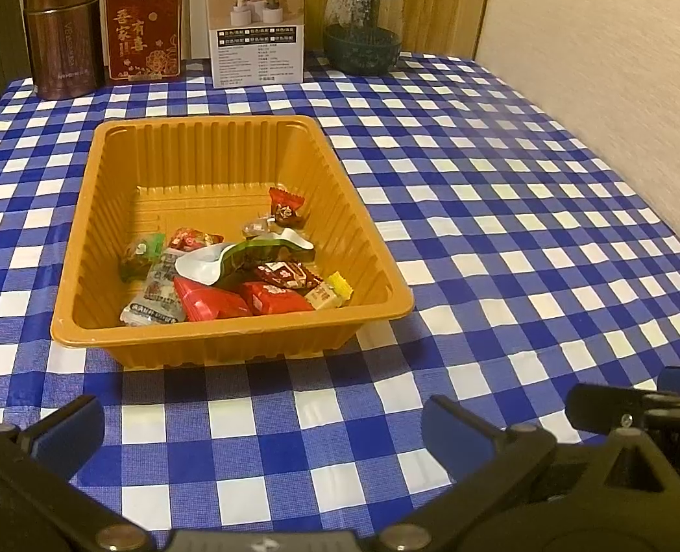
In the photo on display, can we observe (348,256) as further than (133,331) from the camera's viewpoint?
Yes

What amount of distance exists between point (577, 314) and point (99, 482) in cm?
39.2

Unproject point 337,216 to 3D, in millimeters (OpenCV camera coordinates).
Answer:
(-2, -46, 377)

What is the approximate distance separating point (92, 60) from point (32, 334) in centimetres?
46.7

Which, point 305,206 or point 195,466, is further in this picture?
point 305,206

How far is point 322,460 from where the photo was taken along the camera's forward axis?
10.74 inches

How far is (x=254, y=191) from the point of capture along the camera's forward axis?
18.33 inches

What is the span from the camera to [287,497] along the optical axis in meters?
0.25

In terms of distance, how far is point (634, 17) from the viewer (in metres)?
0.51

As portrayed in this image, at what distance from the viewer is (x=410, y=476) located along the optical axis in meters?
0.27

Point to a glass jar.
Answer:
(364,21)

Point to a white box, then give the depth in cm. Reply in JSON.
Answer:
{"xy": [257, 21], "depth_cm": 58.7}

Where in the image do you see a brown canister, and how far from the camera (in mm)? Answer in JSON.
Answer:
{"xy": [63, 34], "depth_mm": 516}

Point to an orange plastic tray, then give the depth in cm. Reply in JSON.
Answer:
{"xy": [212, 150], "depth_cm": 44.5}

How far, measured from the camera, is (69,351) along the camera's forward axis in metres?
0.29

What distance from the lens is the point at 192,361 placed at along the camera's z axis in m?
0.30

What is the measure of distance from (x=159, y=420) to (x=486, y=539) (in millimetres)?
256

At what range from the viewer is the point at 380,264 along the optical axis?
317mm

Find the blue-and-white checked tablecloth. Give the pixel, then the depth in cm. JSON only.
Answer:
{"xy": [504, 235], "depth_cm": 46.2}

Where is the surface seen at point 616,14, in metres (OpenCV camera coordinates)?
(0.413, -0.366, 0.536)

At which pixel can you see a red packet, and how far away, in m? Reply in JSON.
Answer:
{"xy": [144, 30], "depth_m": 0.571}

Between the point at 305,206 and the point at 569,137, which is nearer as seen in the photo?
the point at 305,206

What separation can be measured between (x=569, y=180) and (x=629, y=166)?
0.407 ft
